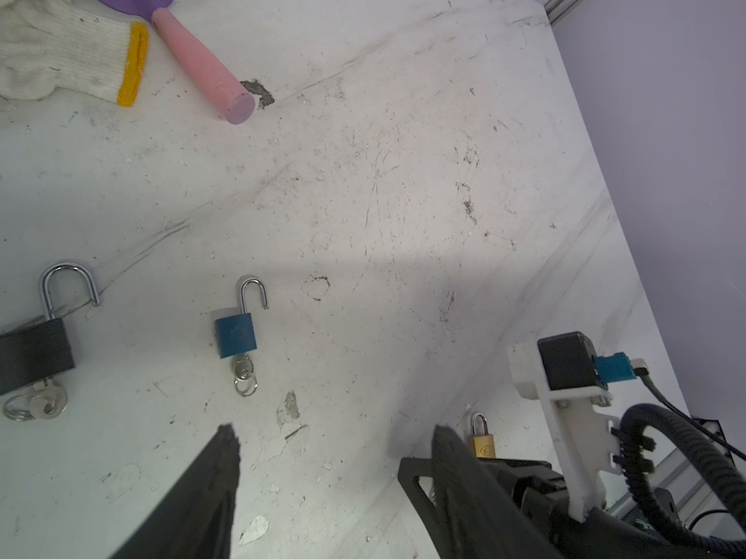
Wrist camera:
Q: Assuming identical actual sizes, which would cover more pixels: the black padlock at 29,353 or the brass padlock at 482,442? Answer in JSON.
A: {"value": "the black padlock"}
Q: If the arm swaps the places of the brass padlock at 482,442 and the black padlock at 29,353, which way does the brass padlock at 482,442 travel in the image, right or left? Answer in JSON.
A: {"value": "left"}
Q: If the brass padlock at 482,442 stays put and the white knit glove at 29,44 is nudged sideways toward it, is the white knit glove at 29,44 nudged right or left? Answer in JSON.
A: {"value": "right"}
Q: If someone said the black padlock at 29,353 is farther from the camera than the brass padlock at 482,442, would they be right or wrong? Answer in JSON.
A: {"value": "wrong"}
